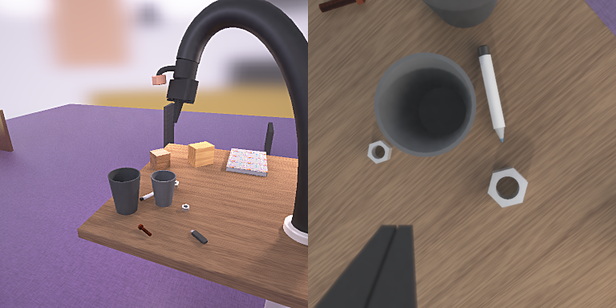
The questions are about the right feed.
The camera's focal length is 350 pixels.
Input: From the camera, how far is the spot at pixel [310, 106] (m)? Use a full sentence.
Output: The spot at pixel [310, 106] has a depth from the camera of 0.339 meters.
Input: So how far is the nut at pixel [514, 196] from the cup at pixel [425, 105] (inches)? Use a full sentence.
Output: As the crow flies, the nut at pixel [514, 196] to the cup at pixel [425, 105] is 4.6 inches.
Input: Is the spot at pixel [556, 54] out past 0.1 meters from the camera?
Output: Yes
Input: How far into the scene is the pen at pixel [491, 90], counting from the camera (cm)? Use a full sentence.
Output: The range from the camera to the pen at pixel [491, 90] is 31.1 centimeters.
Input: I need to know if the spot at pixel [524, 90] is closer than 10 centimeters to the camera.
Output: No
